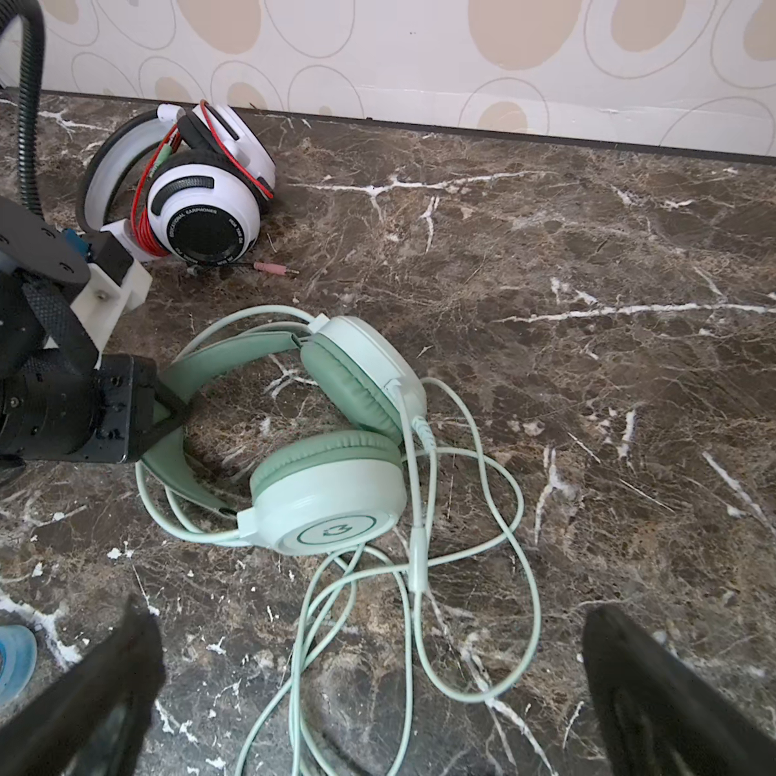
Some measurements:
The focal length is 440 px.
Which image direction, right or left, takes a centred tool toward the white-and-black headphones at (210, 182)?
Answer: left
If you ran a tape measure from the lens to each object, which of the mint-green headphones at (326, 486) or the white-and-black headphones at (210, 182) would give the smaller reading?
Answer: the mint-green headphones
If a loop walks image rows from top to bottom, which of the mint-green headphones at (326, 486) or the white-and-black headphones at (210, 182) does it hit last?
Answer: the mint-green headphones
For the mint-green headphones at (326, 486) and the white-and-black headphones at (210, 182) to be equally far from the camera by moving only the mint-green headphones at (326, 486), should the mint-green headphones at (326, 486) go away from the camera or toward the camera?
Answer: away from the camera
